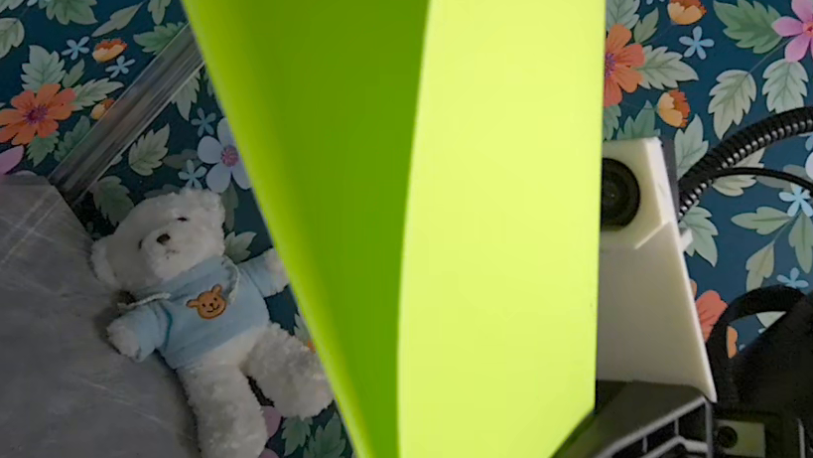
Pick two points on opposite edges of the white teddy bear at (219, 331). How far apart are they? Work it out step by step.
Physical span ≈ 27.9 cm
Opposite edges: (127, 215), (284, 413)
Apparent span = √((284 - 127)² + (413 - 215)²) = 253 px
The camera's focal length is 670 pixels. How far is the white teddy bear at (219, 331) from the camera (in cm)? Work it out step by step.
Depth = focal length · physical span / apparent span = 670 · 27.9 / 253 = 73.9 cm
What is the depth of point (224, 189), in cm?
85.2
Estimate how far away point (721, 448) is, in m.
0.177
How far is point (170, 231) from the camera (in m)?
0.756
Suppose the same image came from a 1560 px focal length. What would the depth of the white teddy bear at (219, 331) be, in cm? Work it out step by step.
Depth = focal length · physical span / apparent span = 1560 · 27.9 / 253 = 172.0 cm
